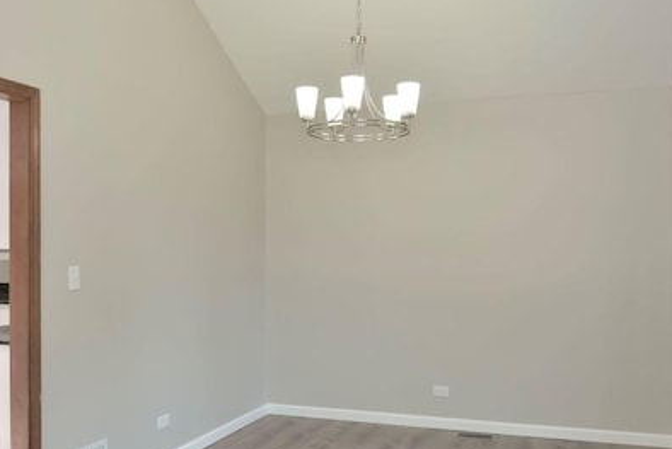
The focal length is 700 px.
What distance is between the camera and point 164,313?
14.7 ft

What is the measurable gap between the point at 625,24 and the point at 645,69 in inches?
17.7

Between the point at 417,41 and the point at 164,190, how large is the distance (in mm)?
2071

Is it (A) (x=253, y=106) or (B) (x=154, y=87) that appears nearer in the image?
(B) (x=154, y=87)

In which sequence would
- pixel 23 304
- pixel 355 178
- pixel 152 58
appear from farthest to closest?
1. pixel 355 178
2. pixel 152 58
3. pixel 23 304

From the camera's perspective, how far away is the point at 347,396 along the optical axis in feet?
18.8

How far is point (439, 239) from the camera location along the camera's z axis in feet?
18.1

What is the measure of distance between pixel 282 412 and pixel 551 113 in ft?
10.6

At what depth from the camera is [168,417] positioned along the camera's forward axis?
4468 mm

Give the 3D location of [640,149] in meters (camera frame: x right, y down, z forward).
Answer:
(2.18, -0.53, 5.09)

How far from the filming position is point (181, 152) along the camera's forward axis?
15.4 feet

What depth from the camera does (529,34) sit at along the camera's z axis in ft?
16.0

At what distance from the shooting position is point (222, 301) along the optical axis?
523 cm

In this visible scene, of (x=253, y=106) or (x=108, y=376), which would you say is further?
(x=253, y=106)

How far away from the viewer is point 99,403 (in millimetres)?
3847

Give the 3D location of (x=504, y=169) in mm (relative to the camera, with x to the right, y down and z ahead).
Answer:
(1274, -408, 5379)

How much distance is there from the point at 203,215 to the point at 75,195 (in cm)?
135

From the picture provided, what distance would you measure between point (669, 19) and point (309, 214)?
2.95m

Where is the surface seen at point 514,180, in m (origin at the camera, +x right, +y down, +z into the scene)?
(1.35, -0.33, 5.35)

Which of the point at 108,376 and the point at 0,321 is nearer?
the point at 108,376

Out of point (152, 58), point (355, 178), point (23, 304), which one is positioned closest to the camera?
point (23, 304)

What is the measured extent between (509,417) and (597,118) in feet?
7.61

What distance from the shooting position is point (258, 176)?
232 inches
